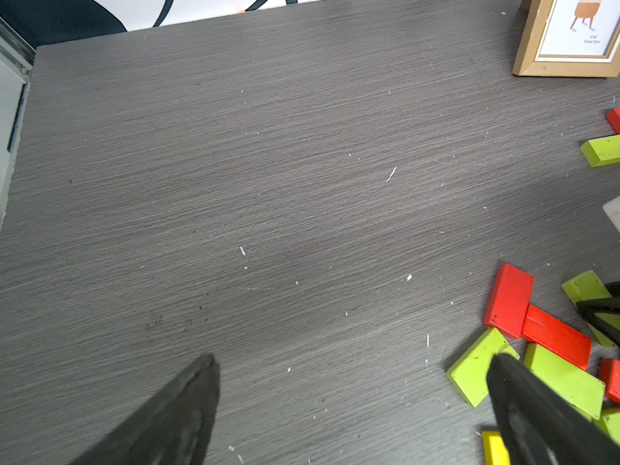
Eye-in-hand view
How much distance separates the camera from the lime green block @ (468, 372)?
24 centimeters from the camera.
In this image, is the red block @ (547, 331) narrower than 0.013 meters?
no
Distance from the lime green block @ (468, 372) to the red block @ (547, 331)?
Approximately 8 centimeters.
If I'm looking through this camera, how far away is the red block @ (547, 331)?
I'd estimate 26 centimeters.
